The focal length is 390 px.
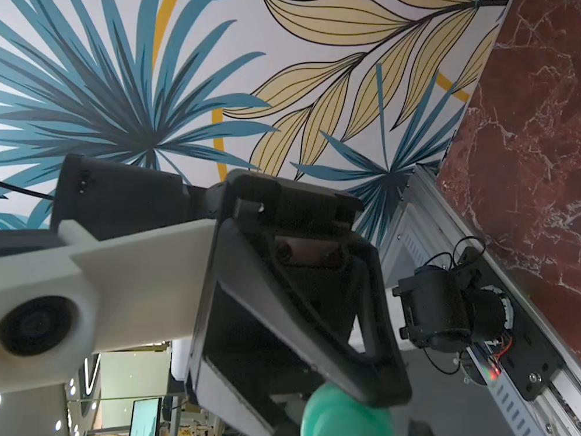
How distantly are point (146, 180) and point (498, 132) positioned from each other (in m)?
0.485

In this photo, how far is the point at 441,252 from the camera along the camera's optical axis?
61.4cm

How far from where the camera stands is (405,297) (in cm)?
44.4

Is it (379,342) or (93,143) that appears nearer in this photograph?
(379,342)

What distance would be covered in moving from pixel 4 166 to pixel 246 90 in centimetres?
35.1

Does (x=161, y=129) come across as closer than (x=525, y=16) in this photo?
No

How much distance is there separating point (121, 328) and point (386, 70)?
1.873ft

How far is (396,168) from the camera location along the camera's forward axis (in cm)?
72.3

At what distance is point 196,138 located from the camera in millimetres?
636

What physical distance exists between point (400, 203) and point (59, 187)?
650 mm

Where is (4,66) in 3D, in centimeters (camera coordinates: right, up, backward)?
(-34.9, 17.6, -54.7)

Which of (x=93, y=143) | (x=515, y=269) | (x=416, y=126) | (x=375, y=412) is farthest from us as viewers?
(x=416, y=126)

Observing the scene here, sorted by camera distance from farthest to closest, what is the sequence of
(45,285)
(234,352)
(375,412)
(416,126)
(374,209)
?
(374,209) > (416,126) > (234,352) > (45,285) > (375,412)

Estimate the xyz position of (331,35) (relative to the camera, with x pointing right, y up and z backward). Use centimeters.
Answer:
(6.4, 25.1, -57.7)

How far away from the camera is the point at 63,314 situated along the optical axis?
0.450ft

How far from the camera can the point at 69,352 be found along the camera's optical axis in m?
0.140

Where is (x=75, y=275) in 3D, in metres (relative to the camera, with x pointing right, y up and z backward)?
(-0.065, -0.017, -0.133)

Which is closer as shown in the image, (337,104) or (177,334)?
(177,334)

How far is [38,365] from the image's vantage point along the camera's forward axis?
13.6 cm

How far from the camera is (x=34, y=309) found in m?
0.131

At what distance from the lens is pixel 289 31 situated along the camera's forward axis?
56.8 centimetres

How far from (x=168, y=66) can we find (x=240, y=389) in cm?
51.9

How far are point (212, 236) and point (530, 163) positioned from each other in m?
0.452
